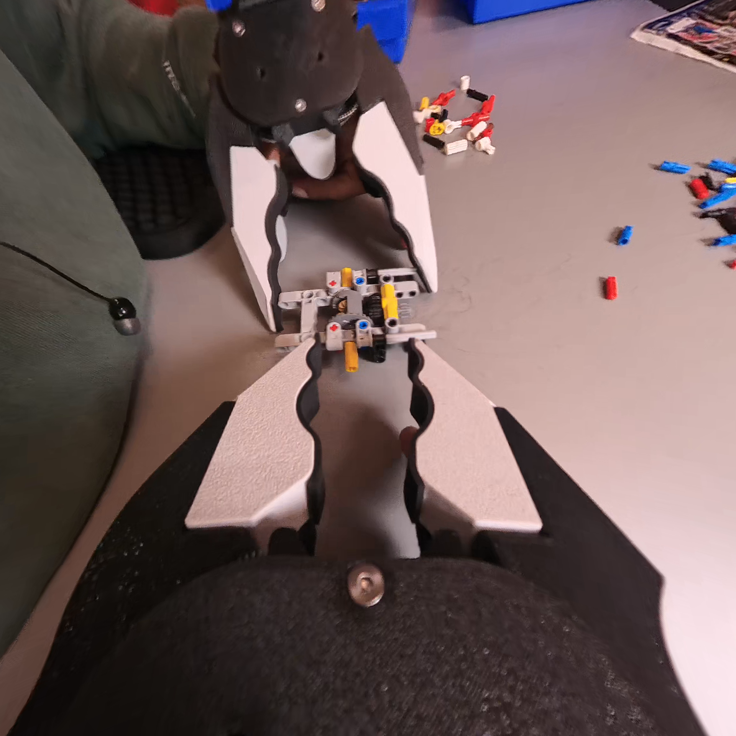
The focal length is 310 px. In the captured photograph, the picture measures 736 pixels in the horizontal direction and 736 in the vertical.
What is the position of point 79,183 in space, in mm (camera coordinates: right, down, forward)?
(-185, -118, 198)

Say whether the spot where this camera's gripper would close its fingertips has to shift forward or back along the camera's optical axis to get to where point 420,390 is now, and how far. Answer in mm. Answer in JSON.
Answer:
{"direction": "back", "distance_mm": 50}

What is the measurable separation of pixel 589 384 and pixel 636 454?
3.7 centimetres

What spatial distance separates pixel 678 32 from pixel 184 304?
0.508 metres

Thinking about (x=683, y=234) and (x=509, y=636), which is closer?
(x=509, y=636)

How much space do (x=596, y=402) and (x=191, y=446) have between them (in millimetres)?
180

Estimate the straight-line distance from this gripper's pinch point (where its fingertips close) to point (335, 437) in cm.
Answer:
5.8

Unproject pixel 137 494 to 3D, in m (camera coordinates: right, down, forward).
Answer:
(-0.050, 0.027, 0.067)

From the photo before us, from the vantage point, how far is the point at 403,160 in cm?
16.6

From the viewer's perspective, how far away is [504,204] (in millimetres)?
228

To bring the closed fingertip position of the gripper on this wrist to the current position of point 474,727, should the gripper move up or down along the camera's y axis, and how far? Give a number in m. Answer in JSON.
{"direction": "down", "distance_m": 0.057}

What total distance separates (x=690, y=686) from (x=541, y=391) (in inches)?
4.63

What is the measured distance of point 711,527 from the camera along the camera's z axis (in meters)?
0.130

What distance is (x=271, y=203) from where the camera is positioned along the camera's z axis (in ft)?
0.572

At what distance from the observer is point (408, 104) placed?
6.29 inches

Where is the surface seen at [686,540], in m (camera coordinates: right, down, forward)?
(0.133, 0.072, 0.129)

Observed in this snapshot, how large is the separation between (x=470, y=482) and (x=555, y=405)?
11.7cm

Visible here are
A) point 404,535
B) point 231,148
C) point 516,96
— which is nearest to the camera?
point 404,535

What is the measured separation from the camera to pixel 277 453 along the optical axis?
0.077 m

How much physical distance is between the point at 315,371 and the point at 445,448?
0.060 metres

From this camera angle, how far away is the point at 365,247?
229 millimetres

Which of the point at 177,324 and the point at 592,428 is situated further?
the point at 177,324

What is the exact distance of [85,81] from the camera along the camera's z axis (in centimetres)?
26.6

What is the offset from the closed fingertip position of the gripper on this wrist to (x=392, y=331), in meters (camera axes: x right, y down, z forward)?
(0.013, -0.005, 0.016)

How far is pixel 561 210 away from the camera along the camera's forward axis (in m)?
0.218

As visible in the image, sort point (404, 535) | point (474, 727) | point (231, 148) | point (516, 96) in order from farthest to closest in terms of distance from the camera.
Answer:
point (516, 96)
point (231, 148)
point (404, 535)
point (474, 727)

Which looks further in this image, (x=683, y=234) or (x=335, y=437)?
(x=683, y=234)
